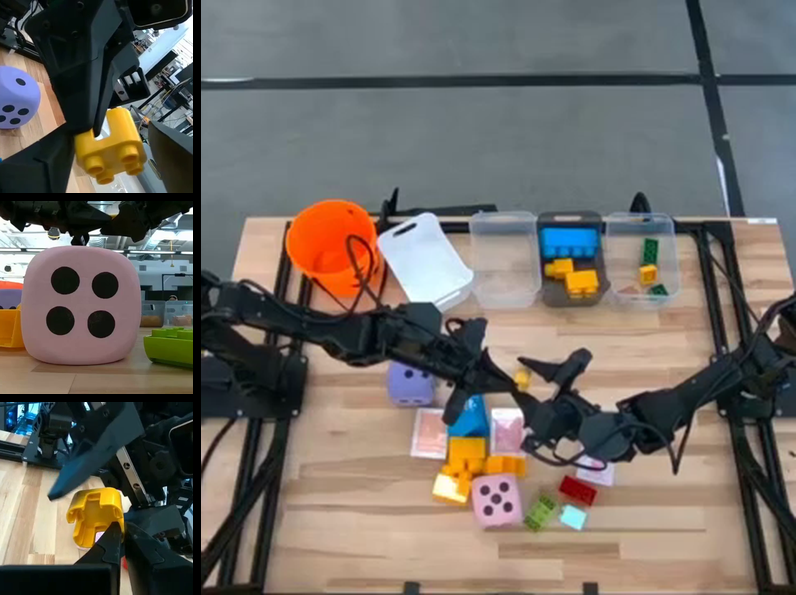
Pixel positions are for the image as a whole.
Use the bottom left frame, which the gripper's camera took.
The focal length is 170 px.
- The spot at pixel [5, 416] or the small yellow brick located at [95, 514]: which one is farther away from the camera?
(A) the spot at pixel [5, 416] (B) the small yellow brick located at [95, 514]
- A
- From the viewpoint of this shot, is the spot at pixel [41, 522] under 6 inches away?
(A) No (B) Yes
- A
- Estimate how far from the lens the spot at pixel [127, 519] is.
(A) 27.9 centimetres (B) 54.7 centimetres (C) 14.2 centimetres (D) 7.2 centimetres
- C
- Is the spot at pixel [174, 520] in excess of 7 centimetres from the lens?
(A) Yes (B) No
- A
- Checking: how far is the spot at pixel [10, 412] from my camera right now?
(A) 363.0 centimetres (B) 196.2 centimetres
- B
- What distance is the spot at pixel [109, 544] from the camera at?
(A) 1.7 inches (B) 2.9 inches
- B
